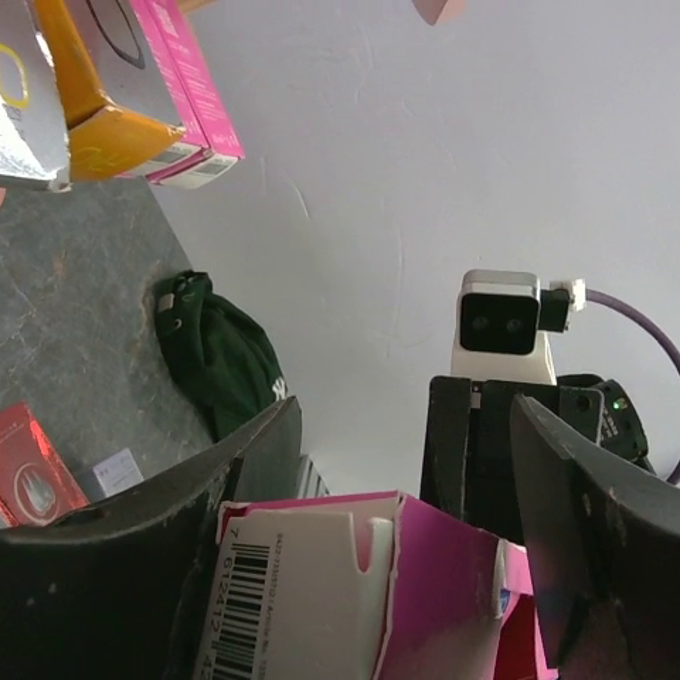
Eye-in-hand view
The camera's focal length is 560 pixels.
1. If the image were flipped top to bottom before planning, on which side, right or left, would the pink carton at (197, 170) appear?
left
2. Suppose a fan blew on the red carton at (9, 456) from the side that faces the centre of the picture. Which way would it get pushed, right or left?
left
